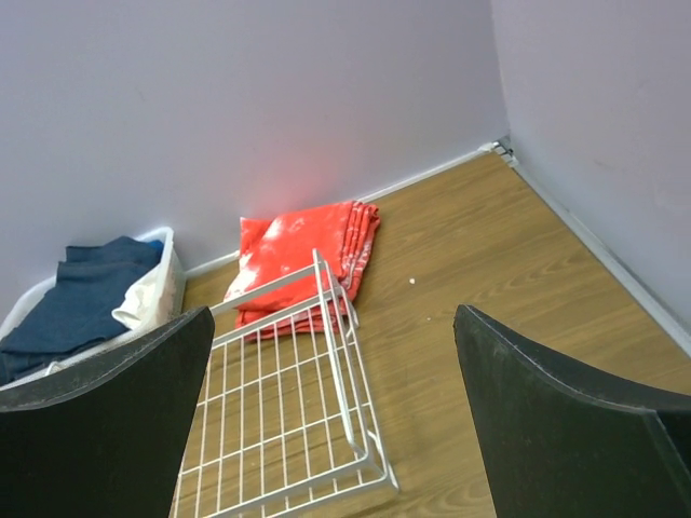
The TCP must translate sideways to align with the rack at (284, 442), by 7.1 centimeters left.
Along the gripper's pointing direction, the rack at (284, 442) lies ahead of the fingertips by 8.0 centimeters.
